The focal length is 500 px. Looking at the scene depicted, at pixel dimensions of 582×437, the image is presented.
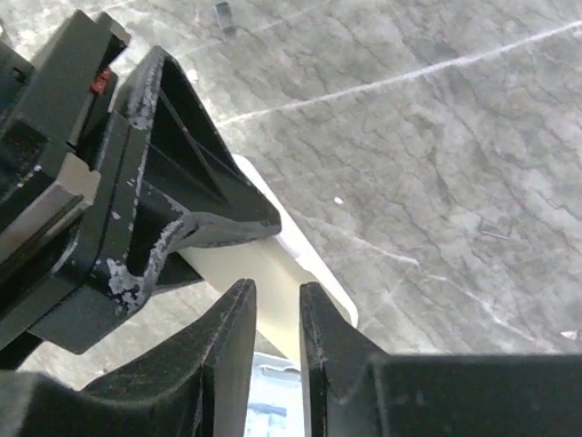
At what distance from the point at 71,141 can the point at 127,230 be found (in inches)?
1.01

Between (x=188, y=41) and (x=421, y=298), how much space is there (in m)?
0.171

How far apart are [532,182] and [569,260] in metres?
0.037

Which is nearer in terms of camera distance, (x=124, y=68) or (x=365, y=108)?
(x=365, y=108)

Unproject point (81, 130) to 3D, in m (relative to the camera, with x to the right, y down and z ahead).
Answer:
(-0.054, -0.022, 0.128)

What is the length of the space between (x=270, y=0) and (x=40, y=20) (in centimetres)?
13.5

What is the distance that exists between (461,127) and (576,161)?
4.9cm

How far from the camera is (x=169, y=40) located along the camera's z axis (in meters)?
0.256

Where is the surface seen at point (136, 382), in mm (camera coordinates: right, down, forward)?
(-23, 24, 72)

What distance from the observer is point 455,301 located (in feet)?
0.738

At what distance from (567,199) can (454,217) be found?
4.7 cm

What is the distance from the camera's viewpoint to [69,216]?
0.379ft

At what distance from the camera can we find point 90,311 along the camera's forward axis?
114 mm

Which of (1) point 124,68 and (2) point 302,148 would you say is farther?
(1) point 124,68

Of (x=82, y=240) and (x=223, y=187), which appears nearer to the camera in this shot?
(x=82, y=240)

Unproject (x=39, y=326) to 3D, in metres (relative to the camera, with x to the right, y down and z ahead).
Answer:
(-0.058, 0.025, 0.114)

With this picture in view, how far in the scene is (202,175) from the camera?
0.175 metres

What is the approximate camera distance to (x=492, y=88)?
0.703 ft

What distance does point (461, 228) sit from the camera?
222mm

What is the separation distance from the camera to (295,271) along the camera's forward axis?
0.216 metres

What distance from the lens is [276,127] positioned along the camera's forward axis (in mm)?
244

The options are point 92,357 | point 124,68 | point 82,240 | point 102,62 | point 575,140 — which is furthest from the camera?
point 92,357

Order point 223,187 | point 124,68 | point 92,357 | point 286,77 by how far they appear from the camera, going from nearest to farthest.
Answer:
point 223,187, point 286,77, point 124,68, point 92,357
